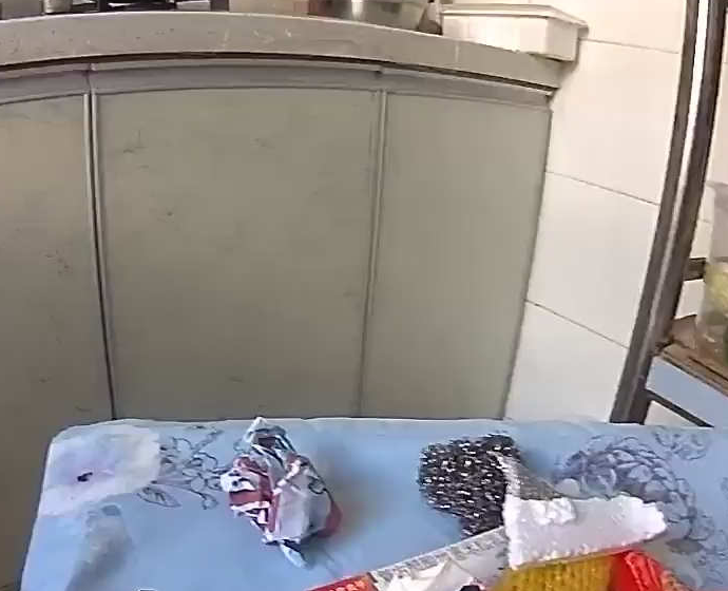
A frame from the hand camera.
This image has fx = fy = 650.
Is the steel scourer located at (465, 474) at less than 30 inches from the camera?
Yes.
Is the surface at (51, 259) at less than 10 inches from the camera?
No.
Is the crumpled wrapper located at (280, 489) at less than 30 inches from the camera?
Yes.
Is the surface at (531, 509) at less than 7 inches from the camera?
No.
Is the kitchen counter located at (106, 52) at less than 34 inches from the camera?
Yes.
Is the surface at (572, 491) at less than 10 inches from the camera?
No.
